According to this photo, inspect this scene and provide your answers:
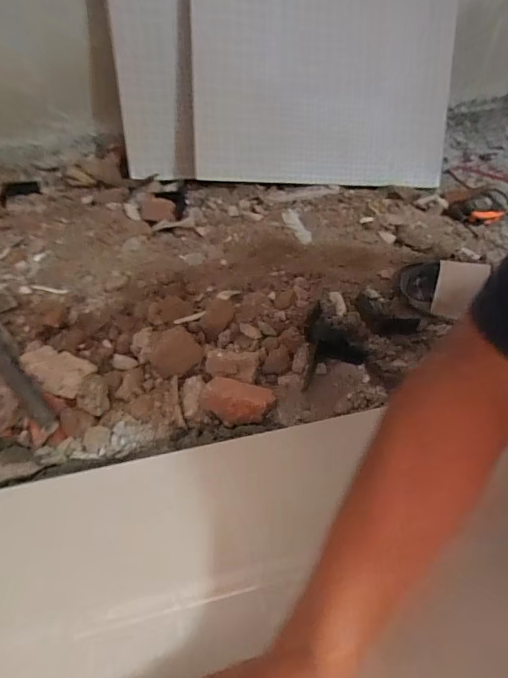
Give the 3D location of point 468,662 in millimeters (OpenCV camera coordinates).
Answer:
(203, 306, 405)

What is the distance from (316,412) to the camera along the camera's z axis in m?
0.55

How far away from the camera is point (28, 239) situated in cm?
78.7

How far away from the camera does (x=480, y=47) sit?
1114 millimetres

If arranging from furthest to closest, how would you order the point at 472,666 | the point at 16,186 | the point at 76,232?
the point at 16,186 → the point at 76,232 → the point at 472,666

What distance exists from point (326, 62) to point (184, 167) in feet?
1.22

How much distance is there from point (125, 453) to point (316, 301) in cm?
34.8

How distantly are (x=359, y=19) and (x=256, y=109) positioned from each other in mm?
299

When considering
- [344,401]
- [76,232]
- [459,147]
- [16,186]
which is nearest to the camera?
[344,401]

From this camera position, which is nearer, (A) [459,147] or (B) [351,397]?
(B) [351,397]

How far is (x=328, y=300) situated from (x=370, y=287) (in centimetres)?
8.8

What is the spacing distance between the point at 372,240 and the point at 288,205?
7.95 inches

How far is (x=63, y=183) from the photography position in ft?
3.12

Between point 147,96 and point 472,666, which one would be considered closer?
point 472,666

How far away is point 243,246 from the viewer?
81.7cm

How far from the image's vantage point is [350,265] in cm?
74.5

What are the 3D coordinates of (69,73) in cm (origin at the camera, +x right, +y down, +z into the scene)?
(-44.0, -63.2, 101.8)

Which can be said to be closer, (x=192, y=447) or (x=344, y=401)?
(x=192, y=447)

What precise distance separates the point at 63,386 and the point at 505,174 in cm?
113.5

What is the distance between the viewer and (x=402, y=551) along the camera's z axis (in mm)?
258

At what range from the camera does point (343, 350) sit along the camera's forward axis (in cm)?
57.8

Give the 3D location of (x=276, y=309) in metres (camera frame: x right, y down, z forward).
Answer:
(0.034, -0.044, 0.639)

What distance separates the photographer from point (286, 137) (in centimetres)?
91.4
